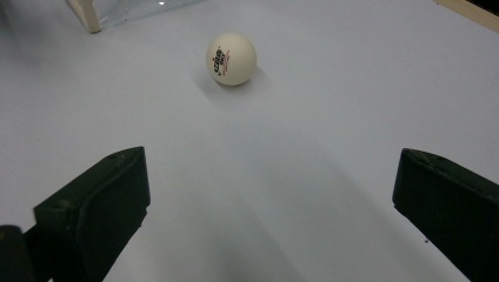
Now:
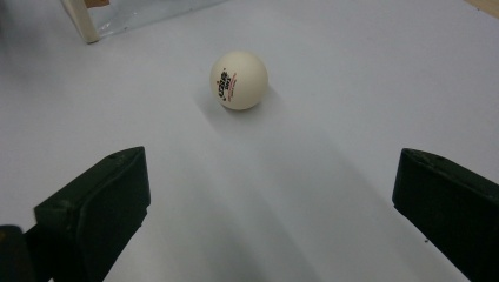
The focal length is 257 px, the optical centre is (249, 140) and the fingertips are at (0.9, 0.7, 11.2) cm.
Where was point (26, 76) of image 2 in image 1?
[33, 62]
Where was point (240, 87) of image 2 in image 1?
[233, 63]
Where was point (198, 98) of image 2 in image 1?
[194, 77]
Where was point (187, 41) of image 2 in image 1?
[183, 30]
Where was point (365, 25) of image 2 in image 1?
[343, 18]
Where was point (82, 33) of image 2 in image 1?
[86, 23]
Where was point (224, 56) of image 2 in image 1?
[218, 38]
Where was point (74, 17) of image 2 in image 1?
[78, 8]
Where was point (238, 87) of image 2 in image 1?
[231, 63]
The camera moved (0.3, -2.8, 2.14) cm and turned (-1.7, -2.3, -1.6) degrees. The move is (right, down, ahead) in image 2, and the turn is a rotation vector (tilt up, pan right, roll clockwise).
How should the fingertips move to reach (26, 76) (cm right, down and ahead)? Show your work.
Match in image 1: (33, 62)
Lens distortion: small
With the camera's turn undone = (33, 62) rotated by (1.7, 2.3, 1.6) degrees = (50, 50)
Disparity in y = 50 - 76 = -26 px
Pixels from centre = 50 - 140 = -90 px
Depth = (focal length × move down - pixels from centre × move ahead) / disparity = (257 × (-2.8) - (-90) × 2.14) / (-26) = (-719.6 - (-192.6)) / (-26) = -527 / (-26) = 20.3 cm
Right of the camera ≈ -17.8 cm
Down from the camera ≈ -5.1 cm
From the fingertips = (right, down, depth) - fingertips = (-17.8, -5.1, 20.3) - (0.9, 0.7, 11.2) = (-18.7, -5.8, 9.1) cm
Would the fingertips close on that exact spot? no
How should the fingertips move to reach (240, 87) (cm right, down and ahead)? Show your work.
Match in image 1: (233, 63)
Lens distortion: small
With the camera's turn undone = (233, 63) rotated by (1.7, 2.3, 1.6) degrees = (246, 54)
Disparity in y = 54 - 87 = -33 px
Pixels from centre = 54 - 140 = -86 px
Depth = (focal length × move down - pixels from centre × move ahead) / disparity = (257 × (-2.8) - (-86) × 2.14) / (-33) = (-719.6 - (-184.04)) / (-33) = -535.56 / (-33) = 16.2 cm
Right of the camera = (x - centre x) × depth / focal length = (240 - 249) × 16.2 / 257 = -0.6 cm
Down from the camera = (y - centre y) × depth / focal length = (87 - 140) × 16.2 / 257 = -3.3 cm
From the fingertips = (right, down, depth) - fingertips = (-0.6, -3.3, 16.2) - (0.9, 0.7, 11.2) = (-1.5, -4.0, 5.0) cm
Would the fingertips close on that exact spot? no
